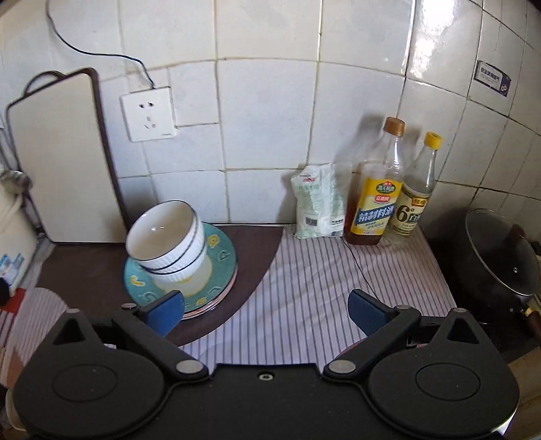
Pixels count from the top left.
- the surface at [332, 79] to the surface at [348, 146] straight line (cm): 12.7
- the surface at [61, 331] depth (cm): 5.8
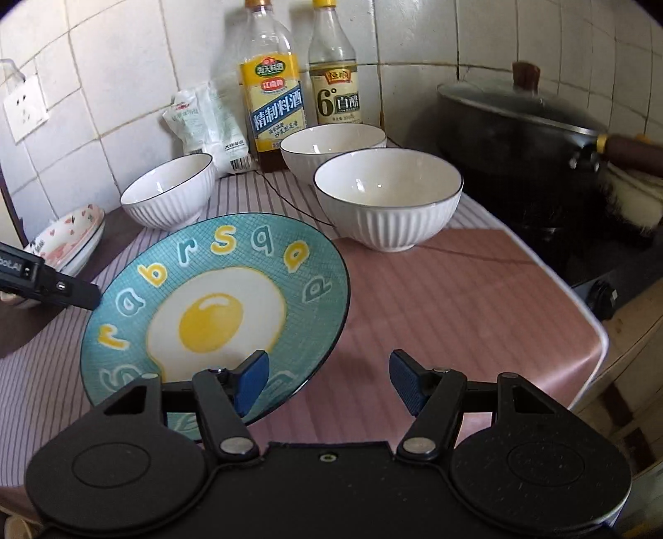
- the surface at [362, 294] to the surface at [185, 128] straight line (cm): 33.6
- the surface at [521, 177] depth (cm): 27.4
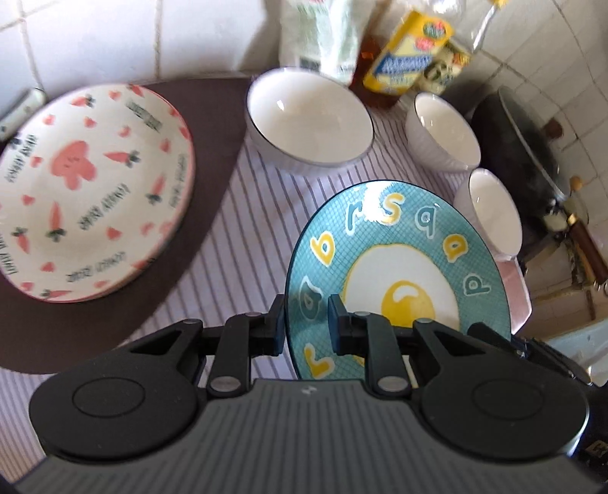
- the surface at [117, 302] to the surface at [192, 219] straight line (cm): 9.1
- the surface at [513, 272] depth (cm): 35.9
